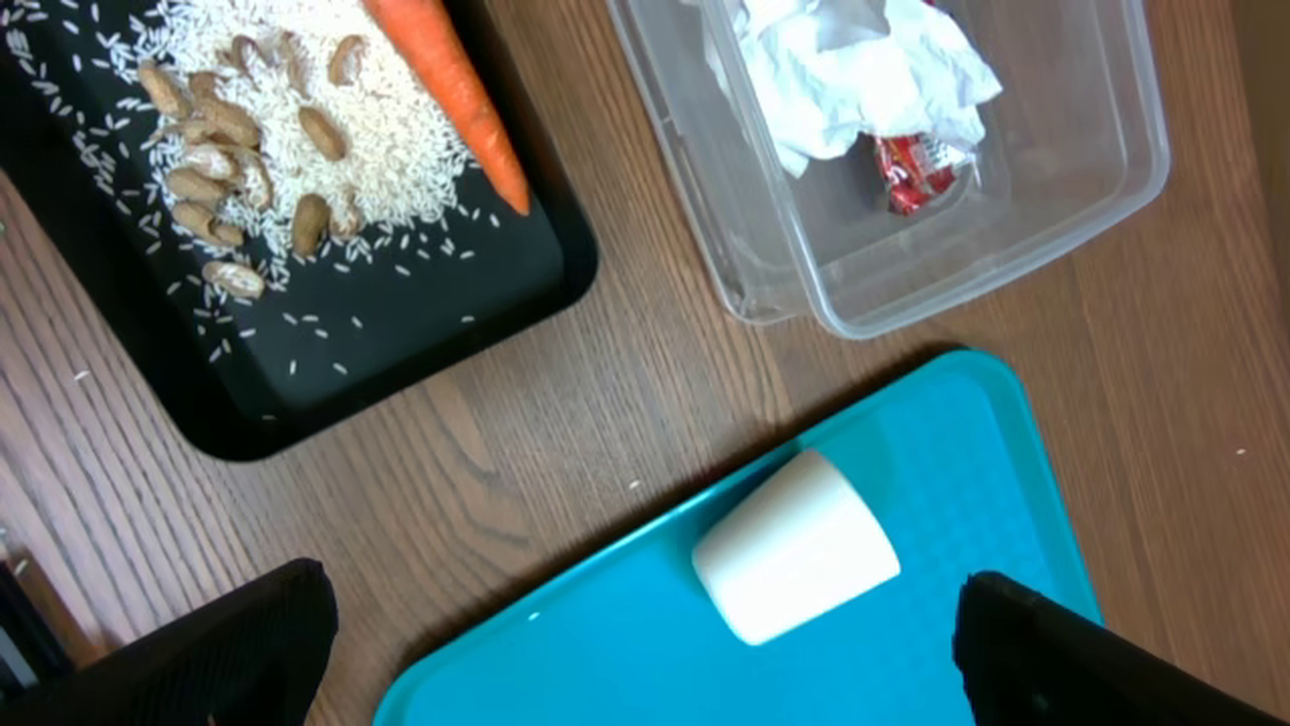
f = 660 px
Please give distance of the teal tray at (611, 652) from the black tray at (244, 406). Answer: 22.5 cm
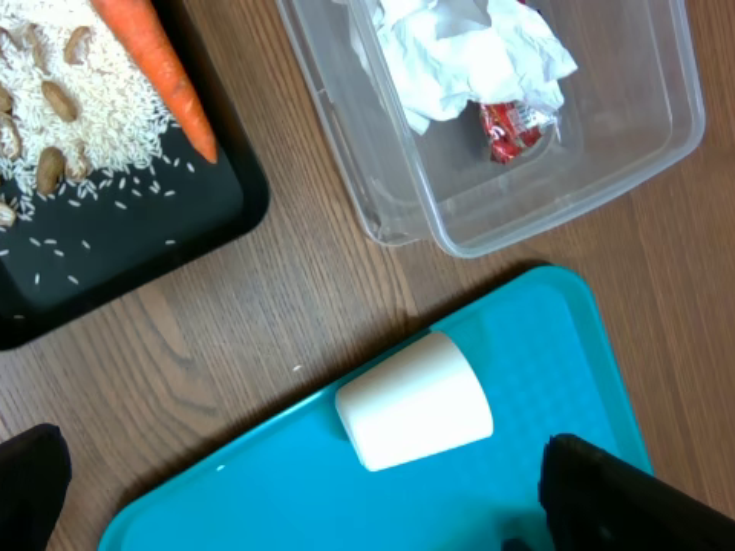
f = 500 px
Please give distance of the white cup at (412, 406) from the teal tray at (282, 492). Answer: 12.0 cm
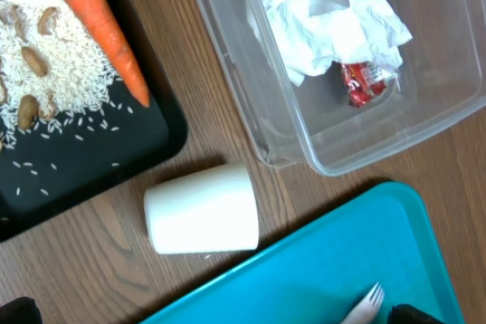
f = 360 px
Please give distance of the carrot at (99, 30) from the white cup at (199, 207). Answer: 15.8 cm
